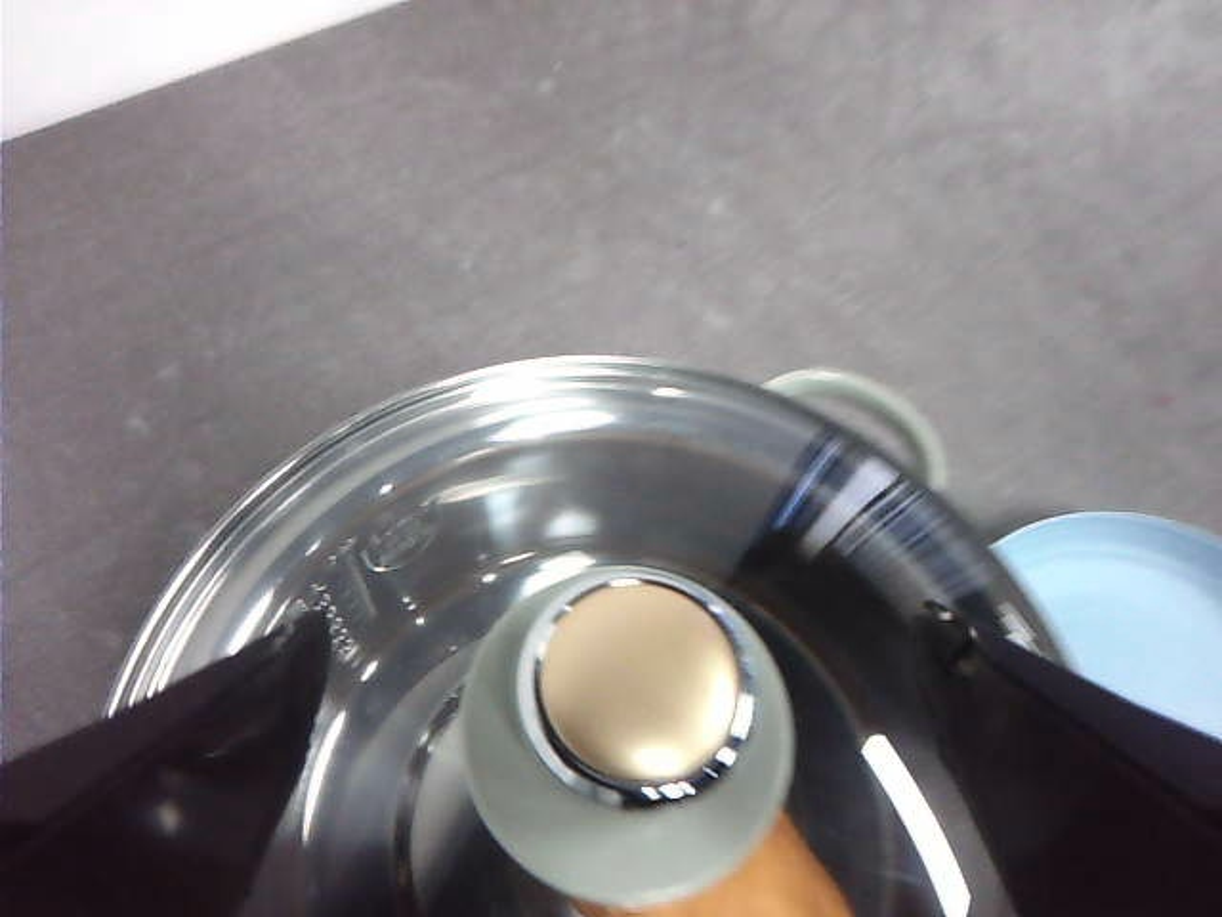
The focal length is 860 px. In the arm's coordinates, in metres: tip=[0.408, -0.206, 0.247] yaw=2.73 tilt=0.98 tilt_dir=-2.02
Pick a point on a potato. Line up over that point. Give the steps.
Potato: at (764, 889)
Spot straight below the gripper: (614, 723)
Error right in the picture: about 0.045 m
Error up in the picture: about -0.012 m
Picture right, in the arm's axes = (cos(yaw), sin(yaw)) = (cos(2.73), sin(2.73)) = (-0.916, 0.400)
Picture up, in the arm's axes = (-sin(yaw), cos(yaw)) = (-0.400, -0.916)
Move = error right * picture right + error up * picture up = 0.045 * (-0.916, 0.400) + (-0.012) * (-0.400, -0.916) = (-0.036, 0.029) m
Target = tip + move = (0.408, -0.206) + (-0.036, 0.029) = (0.372, -0.177) m
Length of the move = sqrt((-0.036)^2 + 0.029^2) = 0.046 m
Lined up before the move (within 0.02 m)? 0.046 >= 0.02, so no
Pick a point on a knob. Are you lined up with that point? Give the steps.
Knob: at (640, 734)
Spot straight below the gripper: (614, 723)
Error right in the picture: about 0.004 m
Error up in the picture: about -0.002 m
Picture right, in the arm's axes = (cos(yaw), sin(yaw)) = (cos(2.73), sin(2.73)) = (-0.916, 0.400)
Picture up, in the arm's axes = (-sin(yaw), cos(yaw)) = (-0.400, -0.916)
Move = error right * picture right + error up * picture up = 0.004 * (-0.916, 0.400) + (-0.002) * (-0.400, -0.916) = (-0.003, 0.003) m
Target = tip + move = (0.408, -0.206) + (-0.003, 0.003) = (0.405, -0.203) m
Length of the move = sqrt((-0.003)^2 + 0.003^2) = 0.004 m
Lined up (within 0.02 m)? 0.004 < 0.02, so yes
